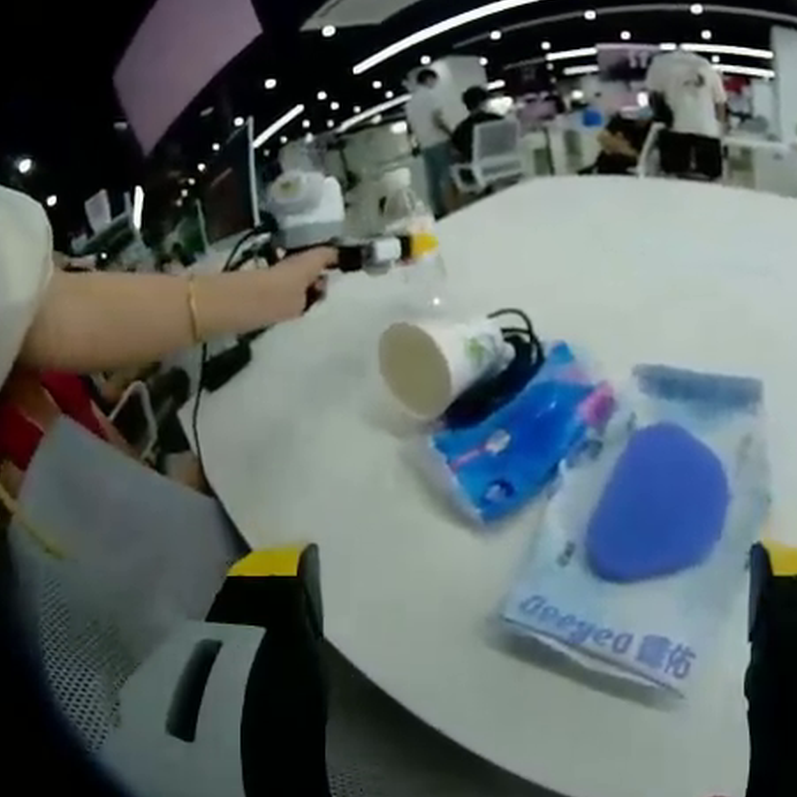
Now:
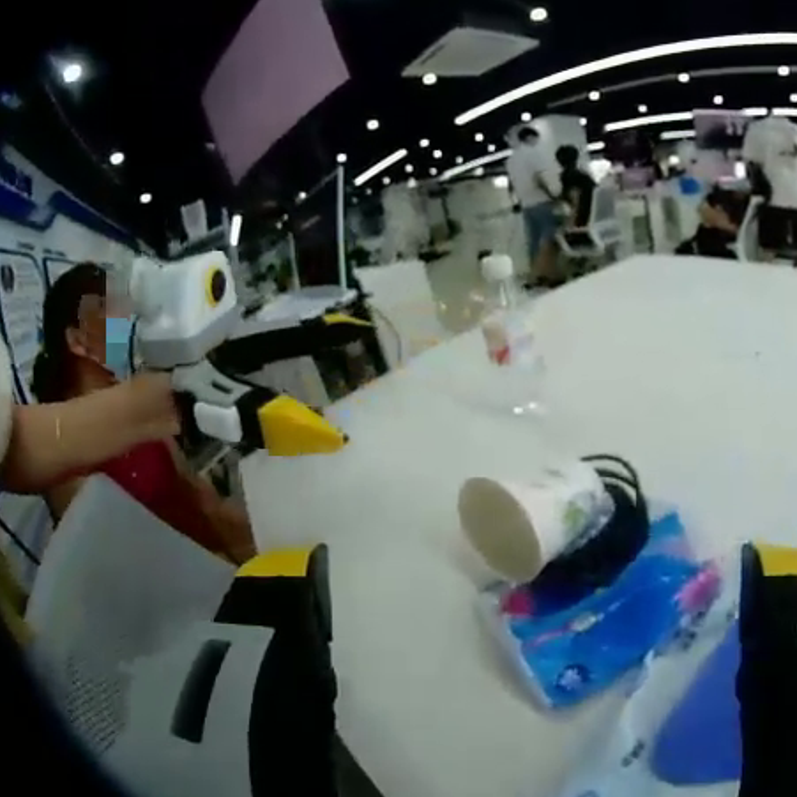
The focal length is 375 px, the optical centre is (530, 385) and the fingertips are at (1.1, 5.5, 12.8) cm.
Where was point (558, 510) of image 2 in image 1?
[465, 345]
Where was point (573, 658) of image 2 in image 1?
[494, 474]
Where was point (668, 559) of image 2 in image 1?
[564, 382]
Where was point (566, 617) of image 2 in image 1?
[481, 435]
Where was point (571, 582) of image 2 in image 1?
[480, 409]
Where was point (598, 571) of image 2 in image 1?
[501, 394]
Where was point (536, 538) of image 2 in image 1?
[448, 368]
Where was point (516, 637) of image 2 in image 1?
[441, 453]
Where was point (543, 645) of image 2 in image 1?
[465, 465]
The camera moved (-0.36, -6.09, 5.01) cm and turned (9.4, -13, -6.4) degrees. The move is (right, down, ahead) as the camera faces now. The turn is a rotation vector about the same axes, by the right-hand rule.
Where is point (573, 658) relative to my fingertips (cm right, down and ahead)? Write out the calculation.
In image 1: (494, 474)
Lens distortion: too large to triangulate
Depth by eye ~ 17.1 cm
Right of the camera ~ 2.4 cm
Down from the camera ~ 15.5 cm
From the fingertips = (right, down, depth) - fingertips = (2.4, 15.5, 17.1) - (1.1, 5.5, 12.8) = (1.3, 10.0, 4.3) cm
Would closing now pinch that exact spot? no
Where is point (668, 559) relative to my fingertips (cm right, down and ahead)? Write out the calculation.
In image 1: (564, 382)
Lens distortion: too large to triangulate
Depth by eye ~ 20.1 cm
Right of the camera ~ 8.5 cm
Down from the camera ~ 10.6 cm
From the fingertips = (right, down, depth) - fingertips = (8.5, 10.6, 20.1) - (1.1, 5.5, 12.8) = (7.4, 5.1, 7.3) cm
Would closing now pinch that exact spot? no
